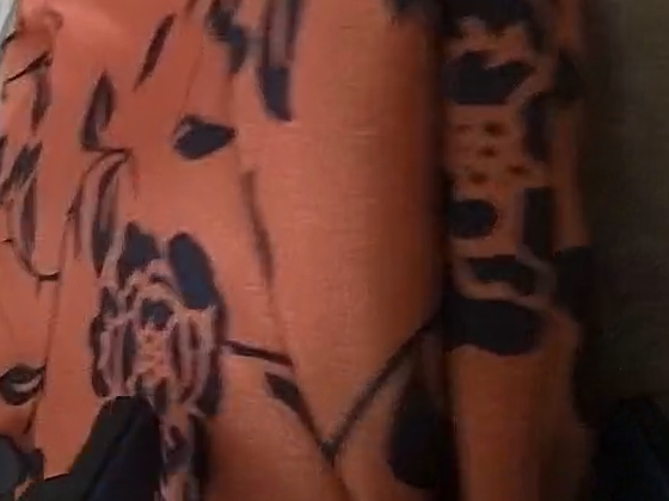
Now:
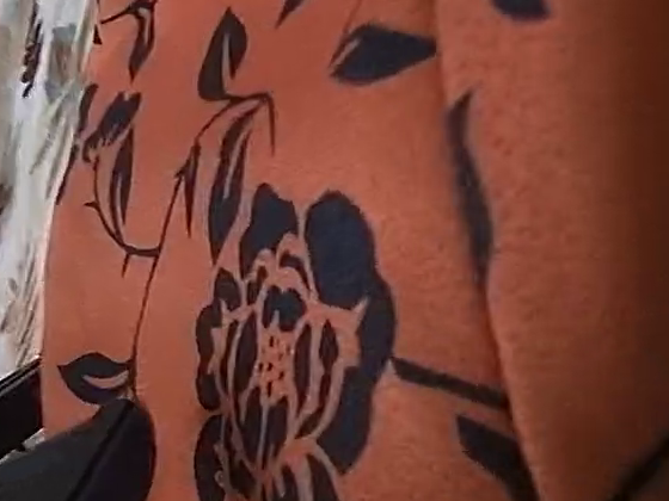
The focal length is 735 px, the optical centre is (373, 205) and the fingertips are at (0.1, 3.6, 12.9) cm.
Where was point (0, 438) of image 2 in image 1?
out of view
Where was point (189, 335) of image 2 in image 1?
[84, 341]
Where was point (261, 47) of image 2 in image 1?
[124, 108]
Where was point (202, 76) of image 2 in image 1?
[84, 129]
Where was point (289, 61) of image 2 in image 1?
[143, 124]
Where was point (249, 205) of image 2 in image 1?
[121, 237]
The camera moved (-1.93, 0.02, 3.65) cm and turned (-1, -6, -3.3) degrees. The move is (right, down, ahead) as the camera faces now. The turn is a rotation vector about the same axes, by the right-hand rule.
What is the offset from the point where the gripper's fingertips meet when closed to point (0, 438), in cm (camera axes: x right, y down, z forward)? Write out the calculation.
In image 1: out of view, so can't triangulate
Estimated depth ≈ 21.8 cm
Right of the camera ≈ -12.7 cm
Down from the camera ≈ 7.9 cm
Offset = (right, down, depth) − fingertips = (-12.7, 7.9, 21.8) − (0.1, 3.6, 12.9) = (-12.8, 4.3, 8.9) cm
Is that point where the fingertips would close? no
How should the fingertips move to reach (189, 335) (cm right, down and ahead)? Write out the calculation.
In image 1: (84, 341)
Lens distortion: too large to triangulate
Estimated depth ≈ 13.2 cm
Right of the camera = (x − centre x) × depth ÷ focal length = (189 − 373) × 13.2 ÷ 735 = -3.3 cm
Down from the camera = (y − centre y) × depth ÷ focal length = (335 − 205) × 13.2 ÷ 735 = 2.3 cm
Offset = (right, down, depth) − fingertips = (-3.3, 2.3, 13.2) − (0.1, 3.6, 12.9) = (-3.4, -1.3, 0.3) cm
Is that point where the fingertips would close? maybe
